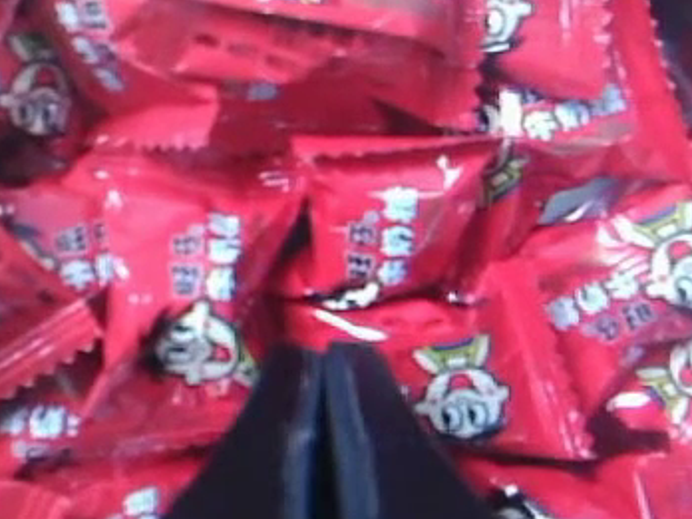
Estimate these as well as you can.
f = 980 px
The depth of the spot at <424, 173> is 5.1 inches.
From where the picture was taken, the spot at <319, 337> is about 5.3 inches away.
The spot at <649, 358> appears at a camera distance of 5.7 inches.
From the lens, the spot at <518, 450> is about 5.5 inches away.
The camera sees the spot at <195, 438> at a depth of 5.1 inches.
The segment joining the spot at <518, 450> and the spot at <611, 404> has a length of 0.7 inches.
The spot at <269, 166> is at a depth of 5.3 inches.
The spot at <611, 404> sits 5.8 inches from the camera.
